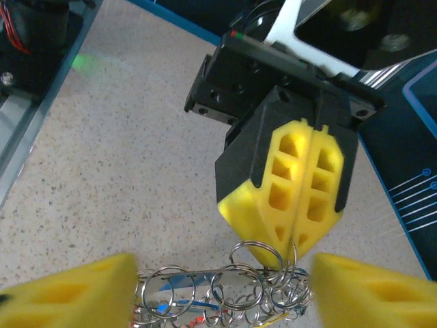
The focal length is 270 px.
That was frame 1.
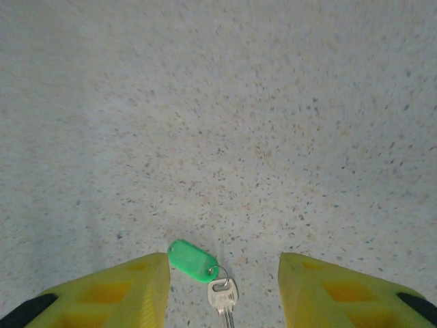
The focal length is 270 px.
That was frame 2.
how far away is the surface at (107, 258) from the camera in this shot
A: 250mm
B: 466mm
A
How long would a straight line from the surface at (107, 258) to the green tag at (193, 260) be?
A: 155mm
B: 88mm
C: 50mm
B
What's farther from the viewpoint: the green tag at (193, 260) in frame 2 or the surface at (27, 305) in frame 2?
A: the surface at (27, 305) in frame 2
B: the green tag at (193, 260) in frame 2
B
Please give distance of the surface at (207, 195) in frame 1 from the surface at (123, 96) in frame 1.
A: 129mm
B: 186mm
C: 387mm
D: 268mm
B
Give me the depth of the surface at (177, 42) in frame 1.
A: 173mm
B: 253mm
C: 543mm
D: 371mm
C
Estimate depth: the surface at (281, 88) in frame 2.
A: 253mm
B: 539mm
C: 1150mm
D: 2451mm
A
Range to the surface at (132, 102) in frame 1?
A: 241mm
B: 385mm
B
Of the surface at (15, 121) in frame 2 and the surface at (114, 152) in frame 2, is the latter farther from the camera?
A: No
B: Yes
A
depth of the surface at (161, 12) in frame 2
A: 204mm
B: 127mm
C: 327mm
C
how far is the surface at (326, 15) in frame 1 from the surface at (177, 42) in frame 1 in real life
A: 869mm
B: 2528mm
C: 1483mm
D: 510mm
D
